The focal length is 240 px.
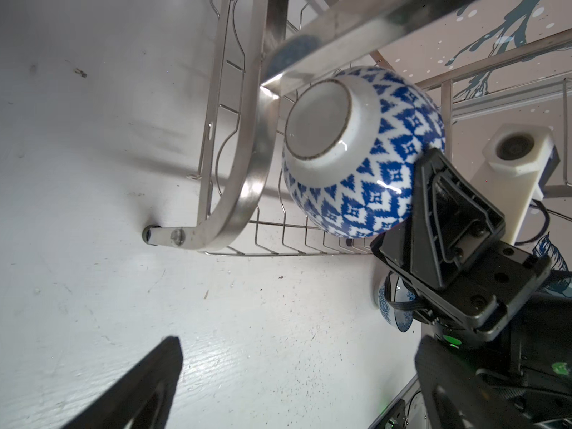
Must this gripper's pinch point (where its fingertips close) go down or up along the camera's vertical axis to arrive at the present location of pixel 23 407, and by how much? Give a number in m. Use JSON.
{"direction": "down", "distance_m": 0.064}

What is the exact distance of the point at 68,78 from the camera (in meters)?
0.172

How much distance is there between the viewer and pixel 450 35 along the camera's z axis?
48.8 centimetres

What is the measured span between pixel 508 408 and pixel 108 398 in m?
0.105

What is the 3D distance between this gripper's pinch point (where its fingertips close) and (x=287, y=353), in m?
0.255

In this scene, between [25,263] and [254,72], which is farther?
[25,263]

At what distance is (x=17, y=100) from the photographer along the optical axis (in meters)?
0.156

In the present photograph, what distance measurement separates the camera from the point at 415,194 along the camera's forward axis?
0.135 meters

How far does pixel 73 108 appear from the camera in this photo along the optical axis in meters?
0.174

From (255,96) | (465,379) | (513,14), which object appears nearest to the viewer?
(465,379)

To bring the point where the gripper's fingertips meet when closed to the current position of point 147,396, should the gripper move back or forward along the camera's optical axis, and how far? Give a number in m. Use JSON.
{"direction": "back", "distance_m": 0.017}

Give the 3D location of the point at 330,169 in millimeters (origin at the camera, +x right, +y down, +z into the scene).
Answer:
(26, -24, 136)

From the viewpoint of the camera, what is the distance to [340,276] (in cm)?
40.2

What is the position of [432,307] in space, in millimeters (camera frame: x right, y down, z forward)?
(121, 71, 193)

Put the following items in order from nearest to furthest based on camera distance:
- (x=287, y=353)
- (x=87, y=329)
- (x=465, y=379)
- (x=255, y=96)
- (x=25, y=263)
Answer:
(x=465, y=379)
(x=255, y=96)
(x=25, y=263)
(x=87, y=329)
(x=287, y=353)

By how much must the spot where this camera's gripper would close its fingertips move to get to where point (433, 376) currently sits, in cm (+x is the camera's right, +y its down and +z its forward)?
(4.7, 0.3, -1.4)

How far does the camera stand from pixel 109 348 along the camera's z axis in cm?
19.1

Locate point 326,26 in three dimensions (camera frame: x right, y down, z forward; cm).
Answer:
(1.4, -5.7, 7.7)

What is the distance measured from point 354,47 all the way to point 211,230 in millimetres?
89

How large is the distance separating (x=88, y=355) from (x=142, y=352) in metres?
0.036

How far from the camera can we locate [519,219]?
0.161 m

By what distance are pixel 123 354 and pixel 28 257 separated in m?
0.092

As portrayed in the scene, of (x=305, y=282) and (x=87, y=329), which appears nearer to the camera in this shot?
(x=87, y=329)

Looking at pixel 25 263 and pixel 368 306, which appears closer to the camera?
pixel 25 263

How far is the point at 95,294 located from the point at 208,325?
9.9 cm

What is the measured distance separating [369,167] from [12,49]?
22.6 centimetres

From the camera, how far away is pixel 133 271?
0.200 meters
